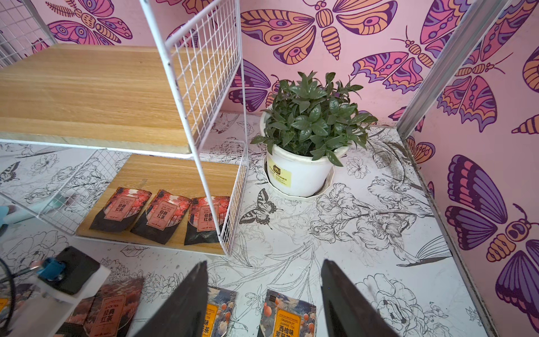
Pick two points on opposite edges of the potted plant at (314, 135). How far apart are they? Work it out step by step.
Real size ≈ 15.5 cm
Opposite edges: (264, 110), (346, 151)
Apparent size = √((346 - 264)² + (151 - 110)²) = 92 px
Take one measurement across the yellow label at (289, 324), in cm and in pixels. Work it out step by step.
Real size ≈ 3.7 cm
Opposite edges: (275, 323), (299, 325)
Apparent size = √((299 - 275)² + (325 - 323)²) = 24 px
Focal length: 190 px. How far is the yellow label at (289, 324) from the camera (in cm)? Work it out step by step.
Depth = focal length × real size / apparent size = 190 × 3.7 / 24 = 29.3 cm
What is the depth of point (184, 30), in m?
0.120
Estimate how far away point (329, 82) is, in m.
0.299
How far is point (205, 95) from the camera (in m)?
0.188
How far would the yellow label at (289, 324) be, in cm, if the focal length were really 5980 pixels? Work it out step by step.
Depth = focal length × real size / apparent size = 5980 × 3.7 / 24 = 921.9 cm
